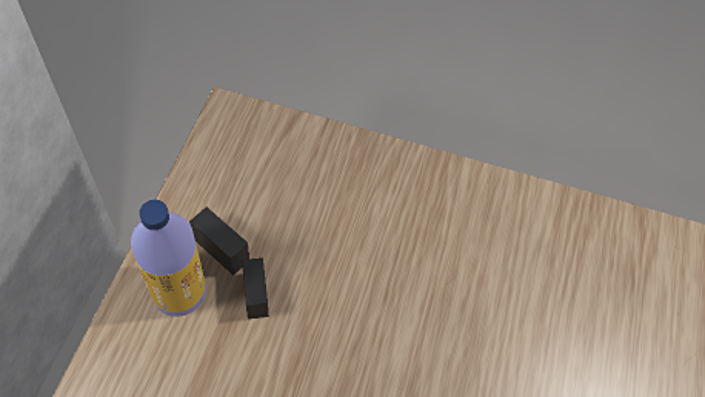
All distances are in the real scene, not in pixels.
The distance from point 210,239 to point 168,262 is 12.7 centimeters.
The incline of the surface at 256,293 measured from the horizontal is 0 deg.
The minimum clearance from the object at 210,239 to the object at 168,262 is 2.7 centimeters.
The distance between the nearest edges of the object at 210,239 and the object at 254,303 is 0.9 centimeters.
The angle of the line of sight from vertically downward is 30 deg.
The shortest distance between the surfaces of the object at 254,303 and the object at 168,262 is 5.0 centimeters.
